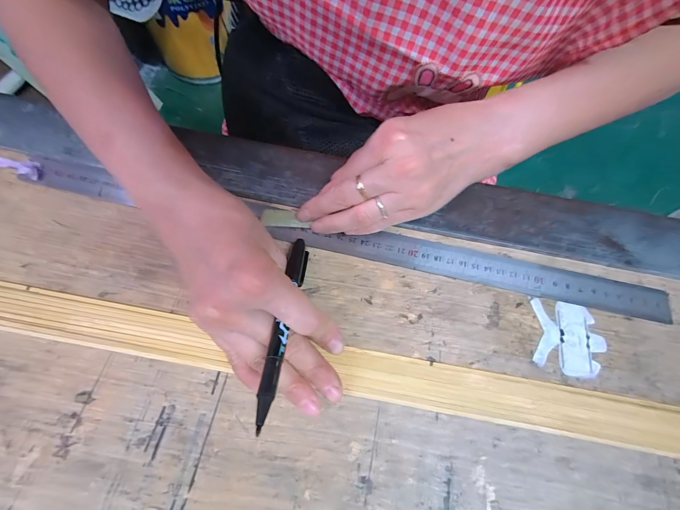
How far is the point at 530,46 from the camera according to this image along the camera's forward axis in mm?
206

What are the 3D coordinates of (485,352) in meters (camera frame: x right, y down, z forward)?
(0.104, 0.069, 0.211)

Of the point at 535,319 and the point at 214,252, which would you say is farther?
the point at 535,319

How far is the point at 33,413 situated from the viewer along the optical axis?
18.9cm

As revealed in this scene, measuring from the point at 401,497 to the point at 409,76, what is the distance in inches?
11.27

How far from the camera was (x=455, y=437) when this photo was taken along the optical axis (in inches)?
7.45

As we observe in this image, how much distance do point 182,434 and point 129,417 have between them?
0.115 feet

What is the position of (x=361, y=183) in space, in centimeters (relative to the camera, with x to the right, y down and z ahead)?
(1.5, -4.8, 20.2)

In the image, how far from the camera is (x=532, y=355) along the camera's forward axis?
8.31 inches

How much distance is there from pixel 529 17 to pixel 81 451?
379mm

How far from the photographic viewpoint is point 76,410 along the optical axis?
0.622 ft

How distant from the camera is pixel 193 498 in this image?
174mm

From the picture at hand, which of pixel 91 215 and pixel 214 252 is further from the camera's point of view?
pixel 91 215

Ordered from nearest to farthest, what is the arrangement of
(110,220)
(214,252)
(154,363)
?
(214,252) < (154,363) < (110,220)

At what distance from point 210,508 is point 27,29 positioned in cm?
33.9

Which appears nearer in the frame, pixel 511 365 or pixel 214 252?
pixel 214 252

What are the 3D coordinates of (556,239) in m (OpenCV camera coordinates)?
(0.180, -0.013, 0.246)

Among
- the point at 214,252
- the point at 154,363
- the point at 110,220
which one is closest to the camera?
the point at 214,252

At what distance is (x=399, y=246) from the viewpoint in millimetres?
243

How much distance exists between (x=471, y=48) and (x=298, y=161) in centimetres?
15.1

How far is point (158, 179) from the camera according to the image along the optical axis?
0.199 meters

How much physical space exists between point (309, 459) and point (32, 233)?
26.4 centimetres

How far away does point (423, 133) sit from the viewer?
0.191m
